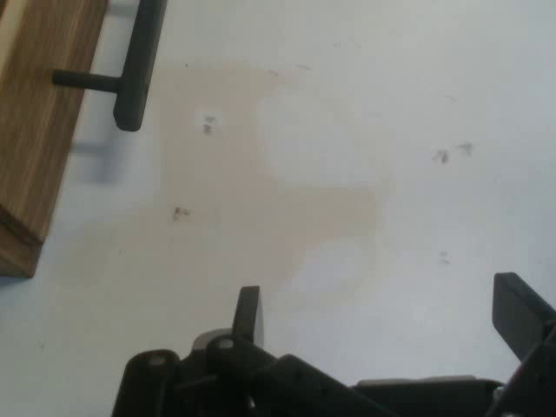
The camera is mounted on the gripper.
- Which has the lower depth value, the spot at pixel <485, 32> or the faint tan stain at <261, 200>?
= faint tan stain at <261, 200>
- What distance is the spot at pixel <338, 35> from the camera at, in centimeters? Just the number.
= 43.5
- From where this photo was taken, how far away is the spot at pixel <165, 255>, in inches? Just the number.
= 13.9
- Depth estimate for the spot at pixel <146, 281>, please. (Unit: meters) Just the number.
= 0.346
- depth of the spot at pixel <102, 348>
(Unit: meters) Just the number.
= 0.328
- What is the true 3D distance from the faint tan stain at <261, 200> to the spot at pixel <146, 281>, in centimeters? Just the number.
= 9.6
